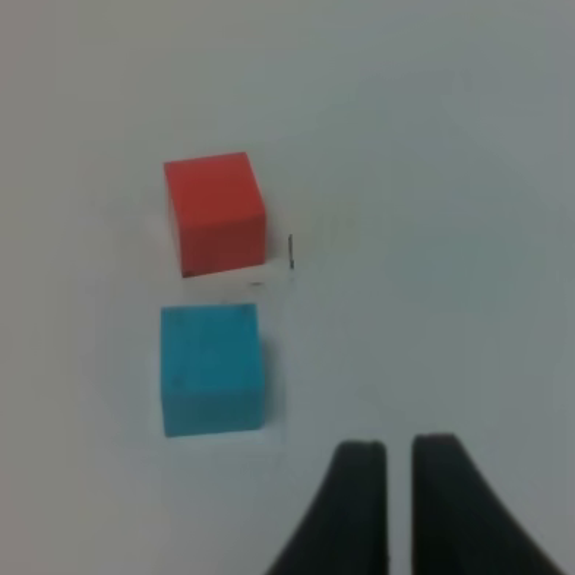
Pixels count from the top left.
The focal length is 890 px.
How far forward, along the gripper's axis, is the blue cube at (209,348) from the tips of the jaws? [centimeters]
22.3 cm
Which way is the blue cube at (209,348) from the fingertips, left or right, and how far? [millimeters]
left: 57 mm
